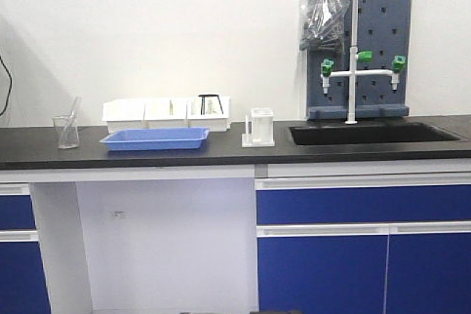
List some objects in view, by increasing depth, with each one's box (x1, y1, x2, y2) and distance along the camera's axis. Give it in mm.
white plastic container: [242, 108, 275, 147]; 1493 mm
glass beaker: [53, 116, 79, 149]; 1545 mm
blue plastic tray: [100, 127, 209, 151]; 1693 mm
white plastic container: [187, 97, 230, 132]; 1789 mm
black sink: [290, 122, 461, 145]; 1811 mm
clear plastic bag: [299, 0, 350, 52]; 1850 mm
white plastic container: [144, 98, 188, 129]; 1862 mm
blue drying rack: [307, 0, 411, 120]; 1887 mm
white plastic container: [102, 98, 145, 134]; 1934 mm

